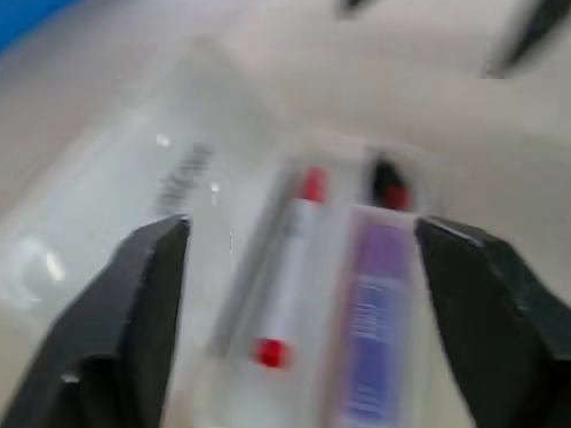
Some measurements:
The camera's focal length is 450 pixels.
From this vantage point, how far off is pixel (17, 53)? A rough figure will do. 39 cm
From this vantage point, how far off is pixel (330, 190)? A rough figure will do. 28 cm
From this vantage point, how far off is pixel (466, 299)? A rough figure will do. 8 cm
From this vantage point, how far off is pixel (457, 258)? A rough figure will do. 9 cm
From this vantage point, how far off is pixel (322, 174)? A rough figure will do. 29 cm
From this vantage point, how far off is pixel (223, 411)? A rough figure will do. 19 cm
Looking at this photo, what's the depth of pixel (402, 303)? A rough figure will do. 22 cm
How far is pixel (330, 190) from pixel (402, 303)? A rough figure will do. 9 cm
